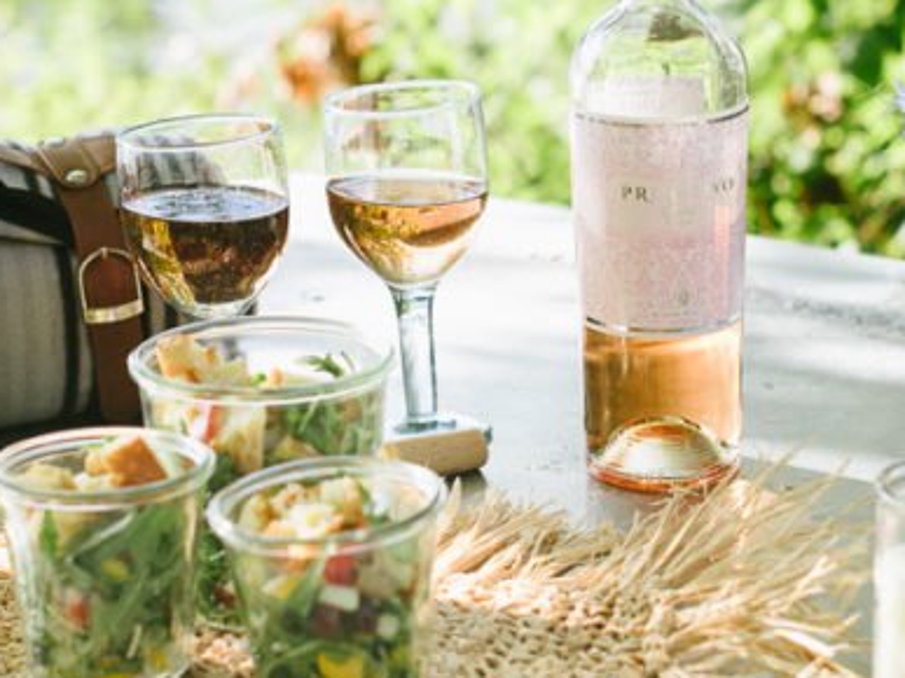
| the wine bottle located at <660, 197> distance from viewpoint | 5 ft |
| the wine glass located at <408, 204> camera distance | 5 ft |
